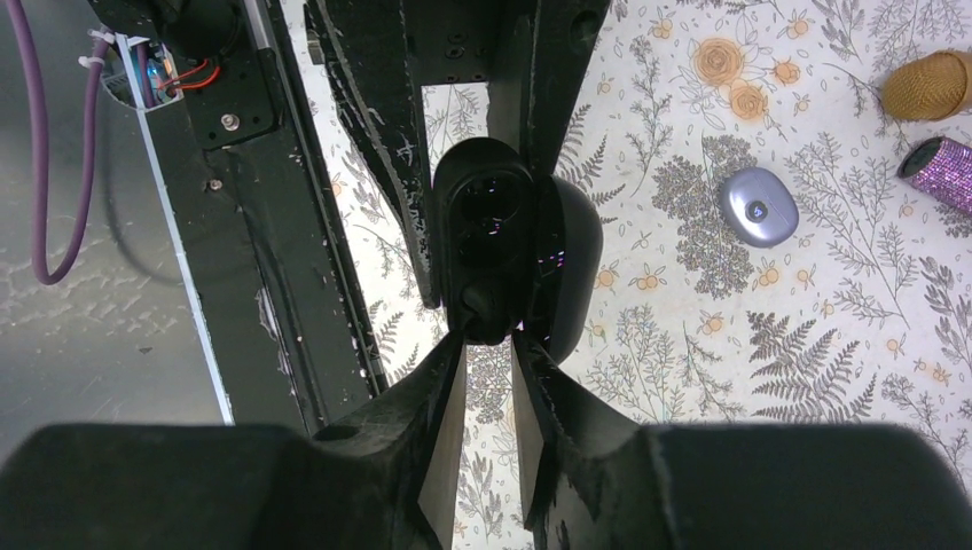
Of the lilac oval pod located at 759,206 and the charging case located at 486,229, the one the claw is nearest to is the charging case.
